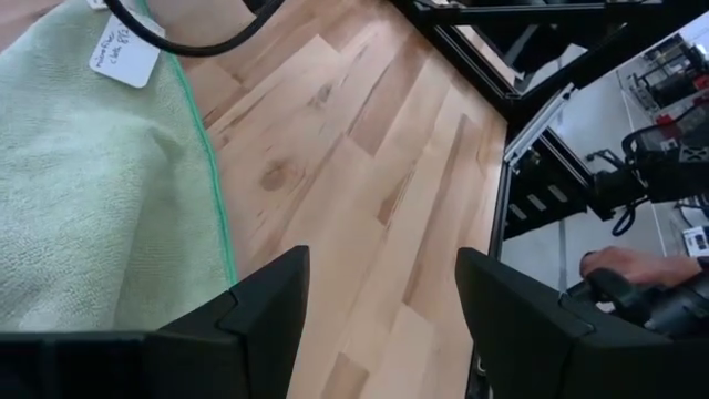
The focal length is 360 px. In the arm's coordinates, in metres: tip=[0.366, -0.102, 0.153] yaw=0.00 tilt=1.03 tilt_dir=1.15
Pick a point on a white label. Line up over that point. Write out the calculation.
White label: at (124, 57)
Where the gripper would land: (222, 347)
Error right in the picture ~ -0.117 m
Error up in the picture ~ 0.198 m
Picture right, in the arm's axes = (cos(yaw), sin(yaw)) = (cos(0.00), sin(0.00)) = (1.000, 0.000)
Picture up, in the arm's axes = (-sin(yaw), cos(yaw)) = (0.000, 1.000)
Move = error right * picture right + error up * picture up = -0.117 * (1.000, 0.000) + 0.198 * (0.000, 1.000) = (-0.117, 0.198) m
Goal = tip + move = (0.366, -0.102) + (-0.117, 0.198) = (0.249, 0.096) m
Length of the move = sqrt((-0.117)**2 + 0.198**2) = 0.230 m
Lined up to begin with (within 0.02 m)? 0.230 >= 0.02, so no
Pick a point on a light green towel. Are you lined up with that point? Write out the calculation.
Light green towel: at (116, 259)
Where the gripper would land: (222, 347)
Error right in the picture ~ -0.074 m
Error up in the picture ~ 0.043 m
Picture right, in the arm's axes = (cos(yaw), sin(yaw)) = (cos(0.00), sin(0.00)) = (1.000, 0.000)
Picture up, in the arm's axes = (-sin(yaw), cos(yaw)) = (0.000, 1.000)
Move = error right * picture right + error up * picture up = -0.074 * (1.000, 0.000) + 0.043 * (0.000, 1.000) = (-0.074, 0.043) m
Goal = tip + move = (0.366, -0.102) + (-0.074, 0.043) = (0.292, -0.059) m
Length of the move = sqrt((-0.074)**2 + 0.043**2) = 0.086 m
Lined up (within 0.02 m)? 0.086 >= 0.02, so no
